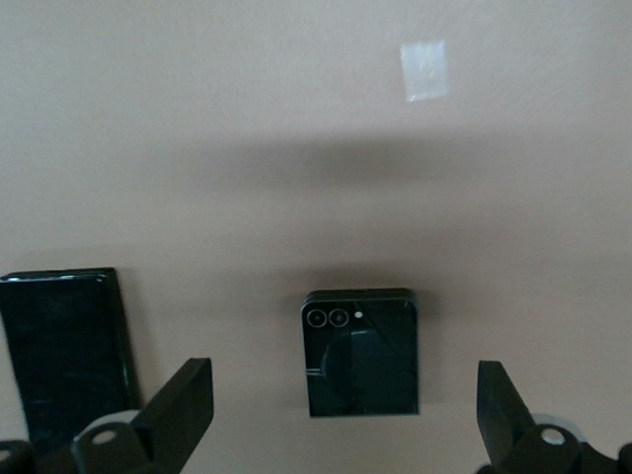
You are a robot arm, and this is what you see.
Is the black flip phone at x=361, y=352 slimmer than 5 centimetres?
no

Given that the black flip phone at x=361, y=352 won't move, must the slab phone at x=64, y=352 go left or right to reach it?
right

